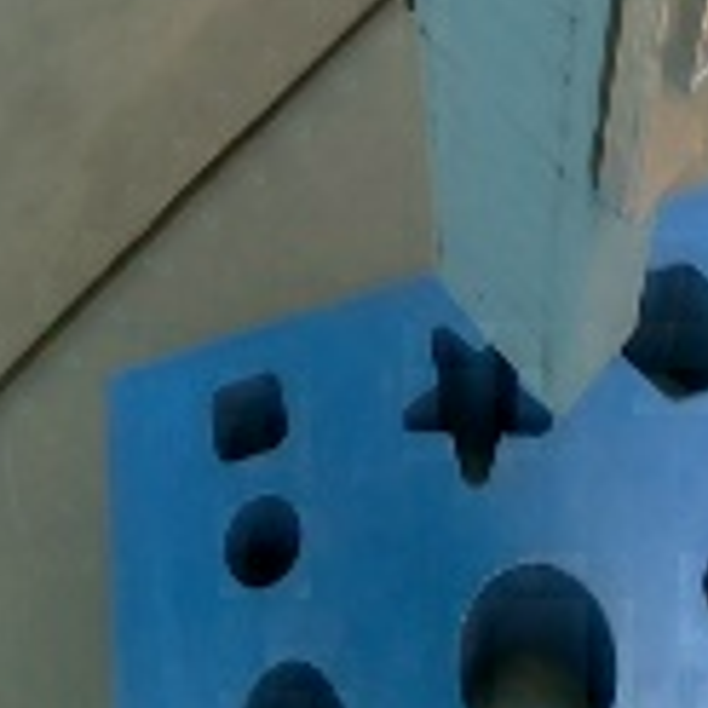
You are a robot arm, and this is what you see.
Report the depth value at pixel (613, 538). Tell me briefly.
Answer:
Pixel (613, 538) is at a depth of 0.26 m.
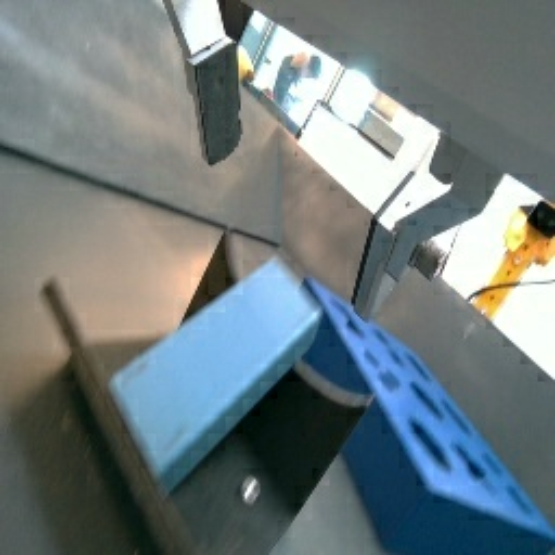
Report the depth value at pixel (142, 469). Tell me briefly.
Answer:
Pixel (142, 469) is at a depth of 0.11 m.
